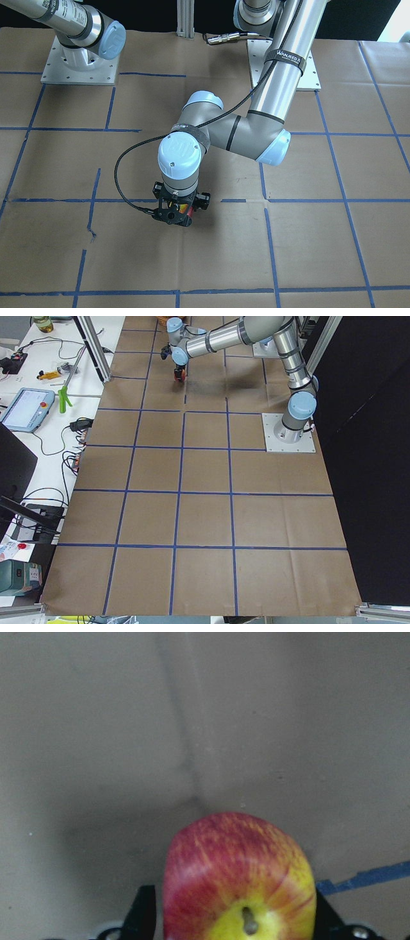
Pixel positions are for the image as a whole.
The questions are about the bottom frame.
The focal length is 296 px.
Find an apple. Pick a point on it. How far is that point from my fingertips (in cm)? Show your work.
Where the fingertips would meet: at (229, 893), depth ≈ 16.0 cm
Apple: at (240, 878), depth ≈ 10.7 cm
Forward = object depth − fingertip depth = 10.7 − 16.0 = -5.3 cm
Right of the fingertips ≈ 0.0 cm
Down from the fingertips ≈ -2.5 cm
Distance = √(forward² + right² + down²) = √((-5.3)² + 0.0² + (-2.5)²) = 5.9 cm
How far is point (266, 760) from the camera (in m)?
0.161
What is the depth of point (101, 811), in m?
0.167
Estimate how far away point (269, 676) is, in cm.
15.2
